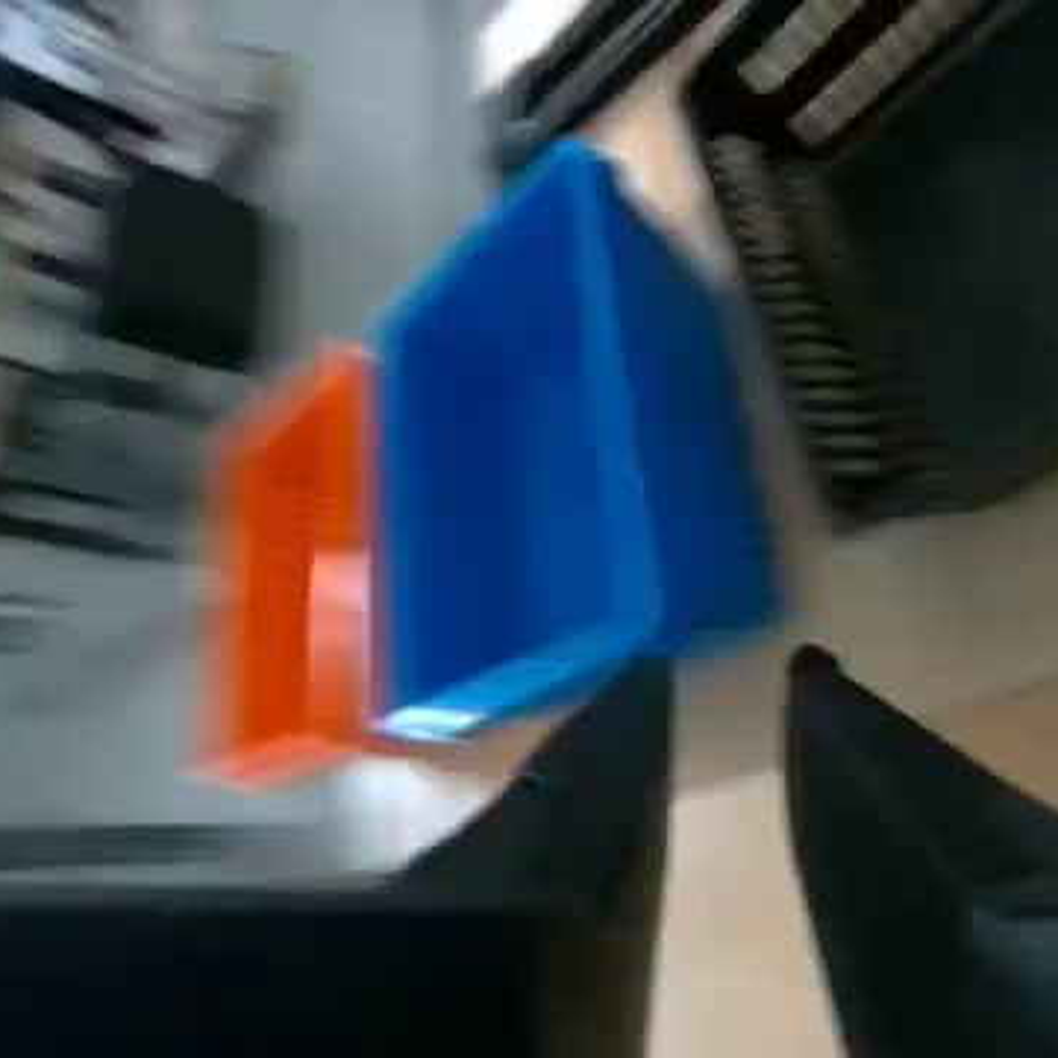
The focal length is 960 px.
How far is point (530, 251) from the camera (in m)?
0.30
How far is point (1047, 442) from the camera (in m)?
0.20
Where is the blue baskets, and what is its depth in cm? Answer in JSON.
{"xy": [556, 442], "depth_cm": 34.0}
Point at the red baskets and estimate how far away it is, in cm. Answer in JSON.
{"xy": [292, 559], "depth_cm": 42.8}
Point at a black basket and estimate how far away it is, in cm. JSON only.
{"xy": [1027, 236], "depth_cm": 23.9}
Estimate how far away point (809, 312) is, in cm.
27.3
